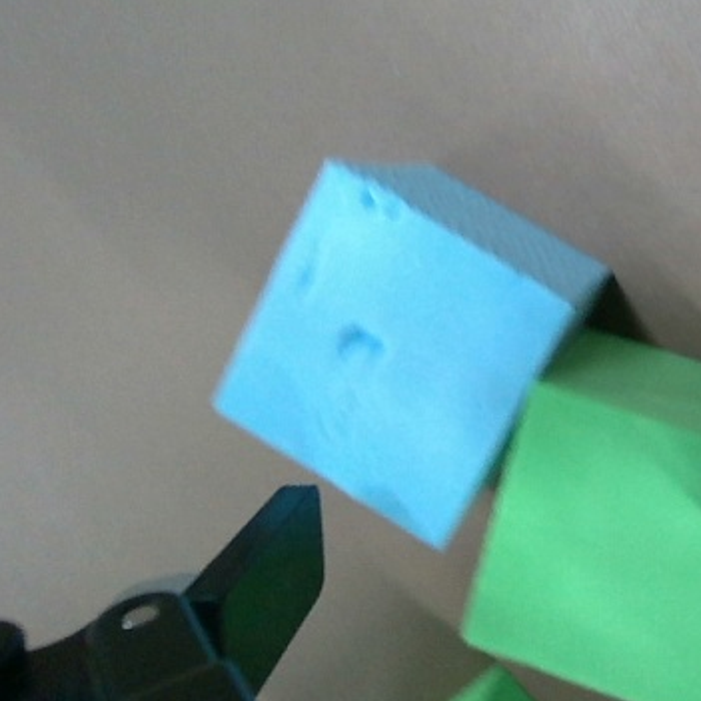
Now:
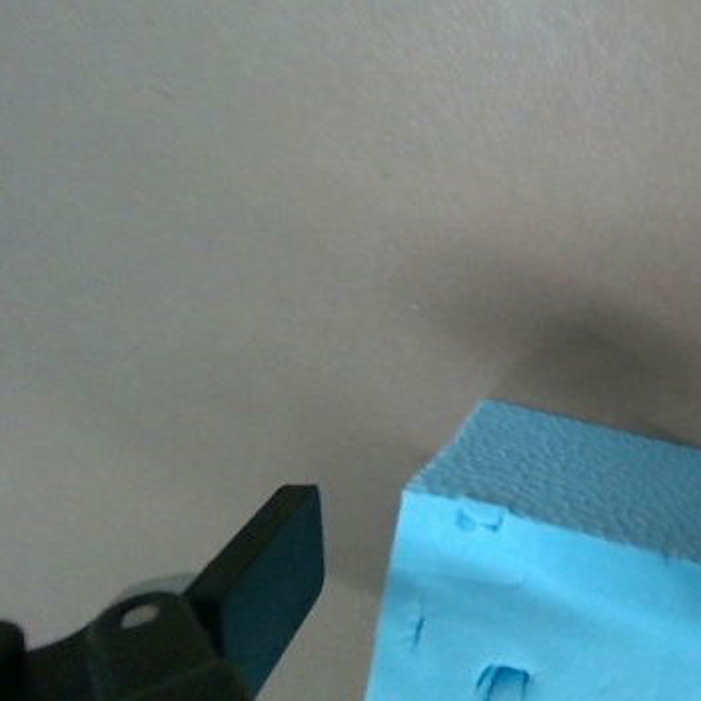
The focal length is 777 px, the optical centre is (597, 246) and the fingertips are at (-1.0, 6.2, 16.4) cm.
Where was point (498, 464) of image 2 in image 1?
[416, 189]
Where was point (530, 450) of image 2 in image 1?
[448, 196]
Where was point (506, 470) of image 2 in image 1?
[420, 193]
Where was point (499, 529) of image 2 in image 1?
[394, 216]
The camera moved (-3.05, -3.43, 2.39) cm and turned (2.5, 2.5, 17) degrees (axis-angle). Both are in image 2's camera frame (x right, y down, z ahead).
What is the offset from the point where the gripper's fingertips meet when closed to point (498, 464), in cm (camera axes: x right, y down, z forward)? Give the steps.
In image 1: (416, 189)
Lens distortion: small
Without the rotation = (416, 189) rotated by (-2.5, -2.5, -17) degrees = (377, 283)
Parallax in y = 283 − 464 = -181 px
Pixels from centre = 283 − 246 = 37 px
Depth = (focal length × move down − pixels from centre × move ahead) / parallax = (777 × (-3.43) − 37 × 2.39) / (-181) = (-2665.11 − 88.43) / (-181) = -2753.54 / (-181) = 15.2 cm
Right of the camera = (x − centre x) × depth / focal length = (498 − 597) × 15.2 / 777 = -1.9 cm
Down from the camera = (y − centre y) × depth / focal length = (464 − 246) × 15.2 / 777 = 4.3 cm
From the fingertips = (right, down, depth) − fingertips = (-1.9, 4.3, 15.2) − (-1.0, 6.2, 16.4) = (-0.9, -1.9, -1.2) cm
Between the fingers? no
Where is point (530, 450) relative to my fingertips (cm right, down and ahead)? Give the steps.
In image 1: (448, 196)
Lens distortion: small
Without the rotation = (448, 196) rotated by (-2.5, -2.5, -17) degrees = (410, 280)
Parallax in y = 280 − 450 = -170 px
Pixels from centre = 280 − 246 = 34 px
Depth = (focal length × move down − pixels from centre × move ahead) / parallax = (777 × (-3.43) − 34 × 2.39) / (-170) = (-2665.11 − 81.26) / (-170) = -2746.37 / (-170) = 16.2 cm
Right of the camera = (x − centre x) × depth / focal length = (530 − 597) × 16.2 / 777 = -1.4 cm
Down from the camera = (y − centre y) × depth / focal length = (450 − 246) × 16.2 / 777 = 4.3 cm
From the fingertips = (right, down, depth) − fingertips = (-1.4, 4.3, 16.2) − (-1.0, 6.2, 16.4) = (-0.4, -1.9, -0.2) cm
Between the fingers? no
